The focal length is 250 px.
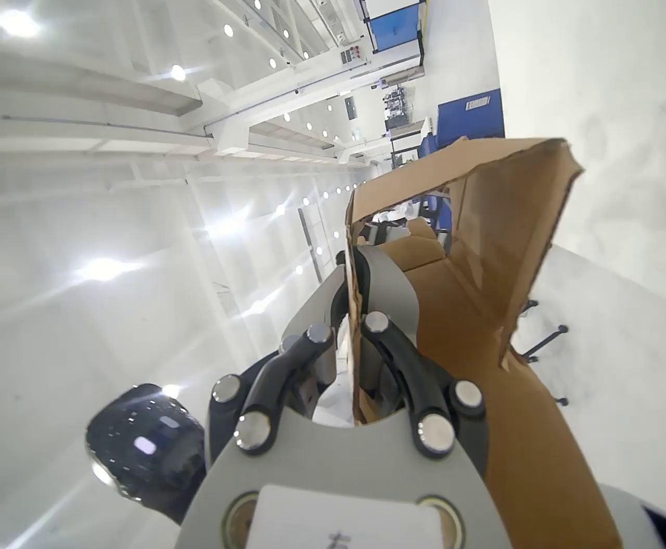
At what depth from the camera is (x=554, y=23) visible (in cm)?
36.1

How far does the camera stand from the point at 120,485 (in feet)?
1.163

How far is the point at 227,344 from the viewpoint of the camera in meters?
3.910

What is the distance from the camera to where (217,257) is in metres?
4.090

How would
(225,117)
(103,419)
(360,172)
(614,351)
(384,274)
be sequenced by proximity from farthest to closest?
(360,172) → (225,117) → (614,351) → (103,419) → (384,274)

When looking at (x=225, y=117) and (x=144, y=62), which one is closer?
(x=144, y=62)

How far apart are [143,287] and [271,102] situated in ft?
12.281

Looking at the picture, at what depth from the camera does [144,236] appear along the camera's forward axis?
3289mm

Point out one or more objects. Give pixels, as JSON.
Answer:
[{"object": "carton", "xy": [494, 234]}]

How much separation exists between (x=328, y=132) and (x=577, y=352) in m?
6.929

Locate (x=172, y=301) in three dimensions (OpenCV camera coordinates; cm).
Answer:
(-247.6, 59.4, 340.0)

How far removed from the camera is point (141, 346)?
2.980 meters

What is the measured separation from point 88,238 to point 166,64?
279.4cm

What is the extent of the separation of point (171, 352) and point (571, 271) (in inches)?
171.19

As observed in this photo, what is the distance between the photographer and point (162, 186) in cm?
361.8

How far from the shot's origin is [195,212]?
3955 mm

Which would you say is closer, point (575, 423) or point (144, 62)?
point (575, 423)

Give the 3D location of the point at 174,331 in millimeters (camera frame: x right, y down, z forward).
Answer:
(-2415, 1005, 3343)
